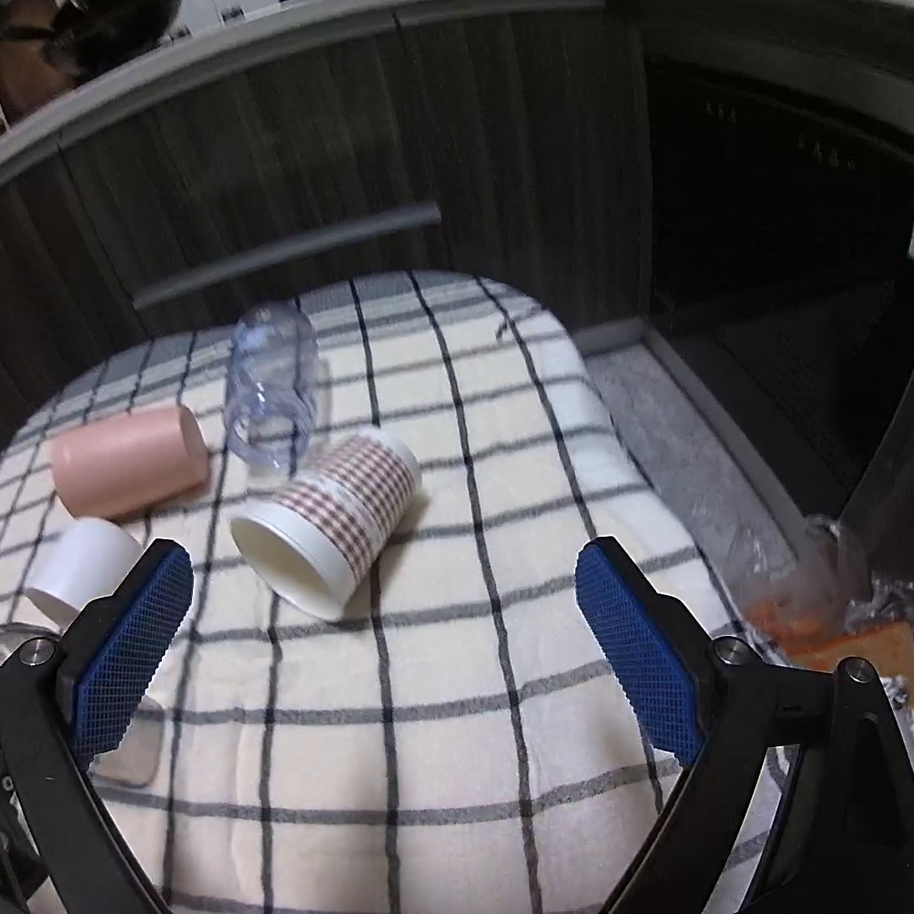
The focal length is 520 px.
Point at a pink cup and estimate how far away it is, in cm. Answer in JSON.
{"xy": [113, 467], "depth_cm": 31.7}
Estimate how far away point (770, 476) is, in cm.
65.5
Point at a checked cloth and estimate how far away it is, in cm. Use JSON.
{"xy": [438, 749], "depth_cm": 19.0}
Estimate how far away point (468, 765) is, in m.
0.18
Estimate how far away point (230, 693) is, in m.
0.23
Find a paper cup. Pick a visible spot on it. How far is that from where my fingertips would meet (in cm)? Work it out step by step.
Where the fingertips would meet: pixel (388, 545), depth ≈ 12.9 cm
Paper cup: pixel (317, 535), depth ≈ 22.8 cm
Forward = object depth - fingertip depth = 22.8 - 12.9 = 9.9 cm
Right of the fingertips ≈ -3.1 cm
Down from the fingertips ≈ 2.4 cm
Straight-line distance = √(forward² + right² + down²) = √(9.9² + (-3.1)² + 2.4²) = 10.6 cm
